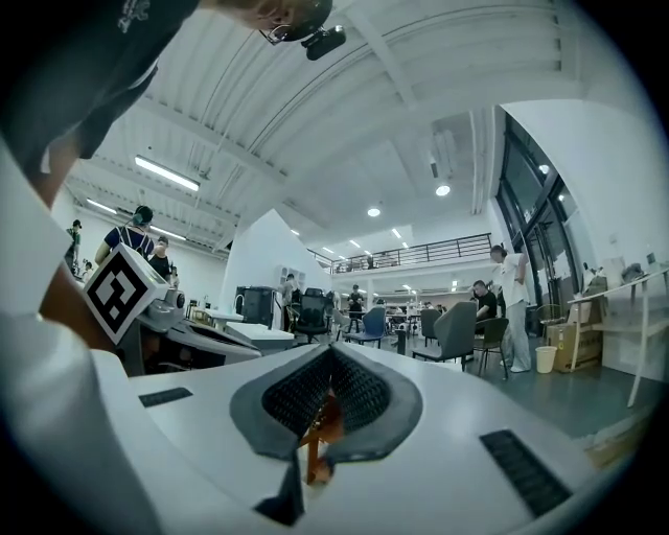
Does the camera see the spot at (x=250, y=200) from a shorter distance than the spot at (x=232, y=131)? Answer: no
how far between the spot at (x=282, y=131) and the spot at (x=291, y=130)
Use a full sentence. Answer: The straight-line distance between the spot at (x=282, y=131) and the spot at (x=291, y=130) is 0.10 m.
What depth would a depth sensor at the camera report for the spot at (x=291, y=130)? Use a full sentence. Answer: The distance from the camera to the spot at (x=291, y=130) is 1.52 m.
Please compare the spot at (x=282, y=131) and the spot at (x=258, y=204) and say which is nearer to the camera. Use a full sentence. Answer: Of the two, the spot at (x=282, y=131) and the spot at (x=258, y=204), the one nearest the camera is the spot at (x=282, y=131).
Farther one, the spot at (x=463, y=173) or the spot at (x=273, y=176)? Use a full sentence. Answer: Of the spot at (x=463, y=173) and the spot at (x=273, y=176), the more remote from the camera is the spot at (x=463, y=173).
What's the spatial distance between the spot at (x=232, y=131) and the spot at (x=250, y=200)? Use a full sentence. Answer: The vector from the spot at (x=232, y=131) to the spot at (x=250, y=200) has a length of 1.50 m.
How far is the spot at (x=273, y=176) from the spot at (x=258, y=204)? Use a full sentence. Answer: Measured point to point, the spot at (x=273, y=176) and the spot at (x=258, y=204) are 0.84 m apart.
